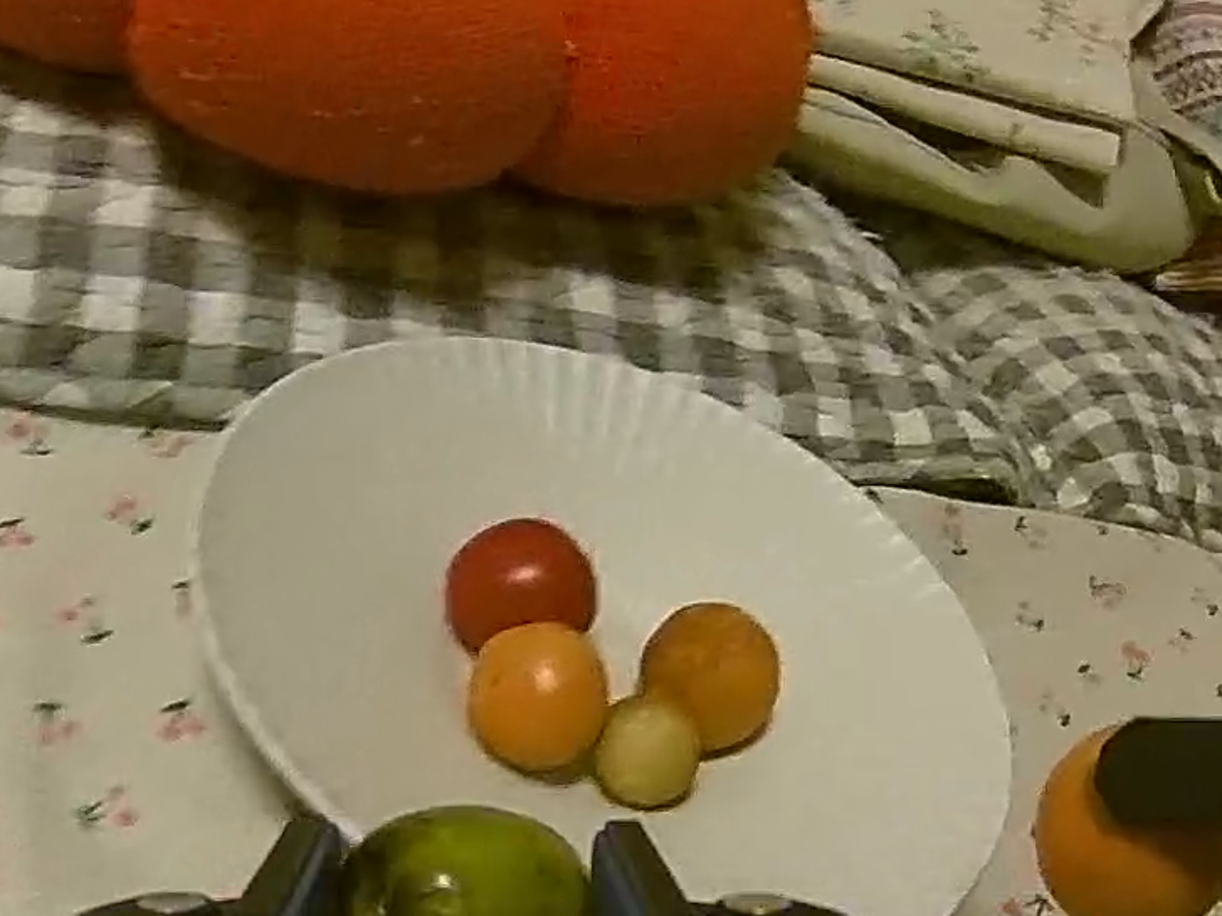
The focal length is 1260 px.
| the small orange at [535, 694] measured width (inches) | 1.3 |
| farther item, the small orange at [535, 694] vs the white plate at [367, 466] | white plate |
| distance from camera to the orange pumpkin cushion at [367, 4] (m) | 0.321 |
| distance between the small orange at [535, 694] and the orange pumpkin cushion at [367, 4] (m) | 0.192 |
